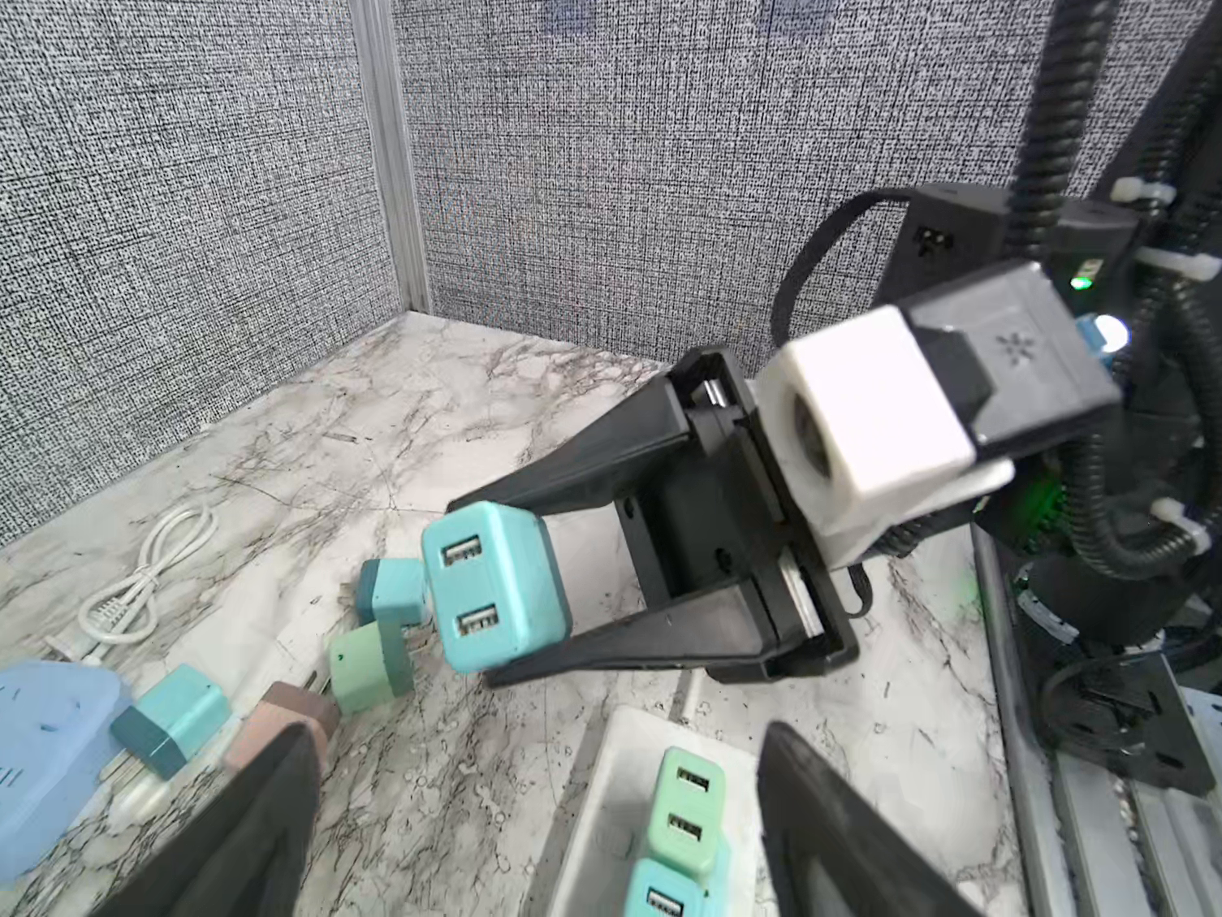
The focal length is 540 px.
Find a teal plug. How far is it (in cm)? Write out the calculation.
Pixel: (500, 603)
Edge pixels: (433, 598), (556, 565)
Size in pixels = √((556 - 433)² + (598 - 565)²) = 127 px
Physical size ≈ 3.7 cm
Depth = focal length × physical size / size in pixels = 540 × 3.7 / 127 = 15.7 cm
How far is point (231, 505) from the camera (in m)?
0.49
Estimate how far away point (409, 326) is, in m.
0.78
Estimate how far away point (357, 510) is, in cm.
47.6
